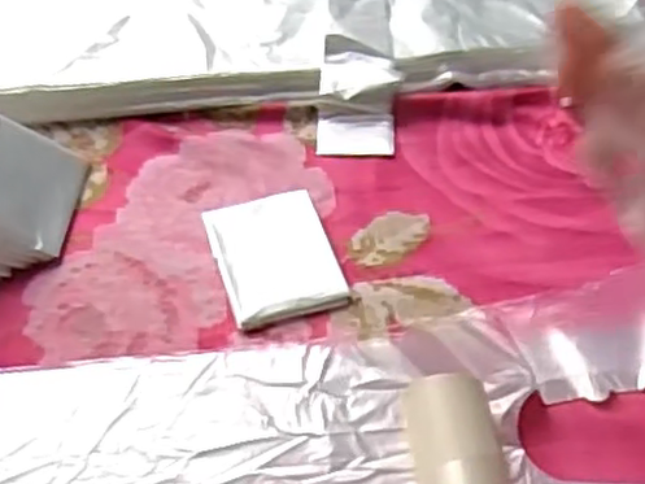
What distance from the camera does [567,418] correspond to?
1.380ft

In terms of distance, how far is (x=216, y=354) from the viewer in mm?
450

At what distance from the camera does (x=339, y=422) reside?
0.423 metres

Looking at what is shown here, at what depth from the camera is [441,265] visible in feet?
1.589

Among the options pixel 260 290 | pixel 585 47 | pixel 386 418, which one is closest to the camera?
pixel 585 47

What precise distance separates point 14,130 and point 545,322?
0.324 m

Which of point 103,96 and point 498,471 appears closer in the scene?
point 498,471

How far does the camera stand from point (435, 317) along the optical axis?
17.74 inches

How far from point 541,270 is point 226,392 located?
18.5 centimetres

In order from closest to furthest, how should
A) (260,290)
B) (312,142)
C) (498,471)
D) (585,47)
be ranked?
1. (585,47)
2. (498,471)
3. (260,290)
4. (312,142)

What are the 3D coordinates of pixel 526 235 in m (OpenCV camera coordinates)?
(0.116, -0.004, 0.499)

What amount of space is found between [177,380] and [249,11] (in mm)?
285

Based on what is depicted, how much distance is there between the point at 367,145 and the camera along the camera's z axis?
54.4 cm

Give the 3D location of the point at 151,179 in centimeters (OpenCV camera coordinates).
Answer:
(-10.6, -3.9, 53.2)

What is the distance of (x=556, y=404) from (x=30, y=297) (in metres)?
0.283

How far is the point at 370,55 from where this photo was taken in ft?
1.883

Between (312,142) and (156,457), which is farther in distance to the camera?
(312,142)

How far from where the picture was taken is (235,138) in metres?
0.550

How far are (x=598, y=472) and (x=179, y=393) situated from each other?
20.1 cm

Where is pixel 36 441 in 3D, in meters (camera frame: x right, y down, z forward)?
(-0.140, 0.098, 0.420)

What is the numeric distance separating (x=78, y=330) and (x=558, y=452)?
0.251m

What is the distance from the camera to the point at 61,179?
518mm

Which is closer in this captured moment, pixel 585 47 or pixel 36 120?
pixel 585 47
